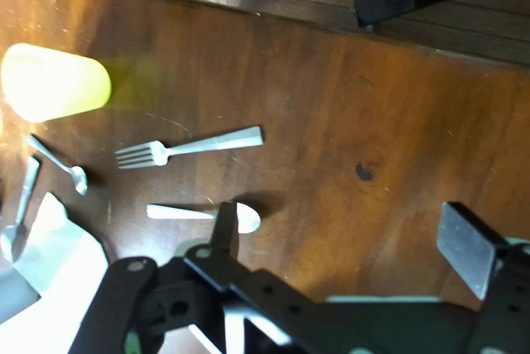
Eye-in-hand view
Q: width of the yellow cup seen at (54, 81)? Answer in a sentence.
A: Side to side, the width of the yellow cup seen at (54, 81) is about 74 mm.
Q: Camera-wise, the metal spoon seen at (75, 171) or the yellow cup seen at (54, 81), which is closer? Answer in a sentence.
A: Of the metal spoon seen at (75, 171) and the yellow cup seen at (54, 81), the shallower in depth is the yellow cup.
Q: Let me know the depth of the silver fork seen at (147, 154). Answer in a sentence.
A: The depth at the silver fork seen at (147, 154) is 454 mm.
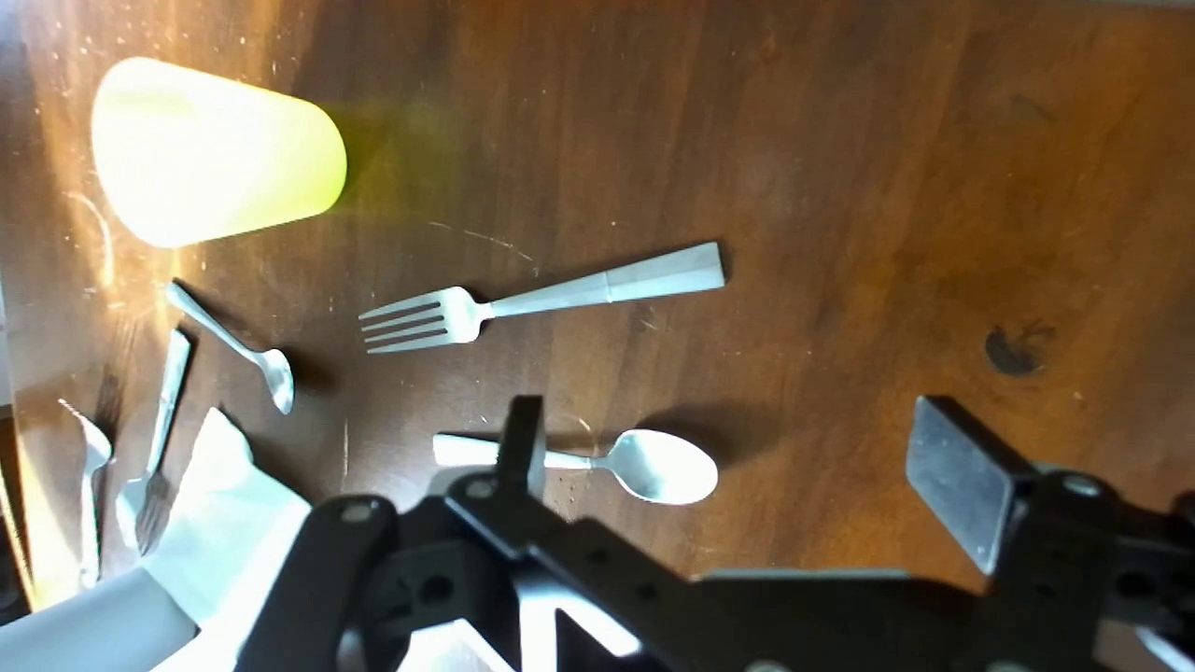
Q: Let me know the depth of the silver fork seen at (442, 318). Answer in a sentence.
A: The depth at the silver fork seen at (442, 318) is 348 mm.
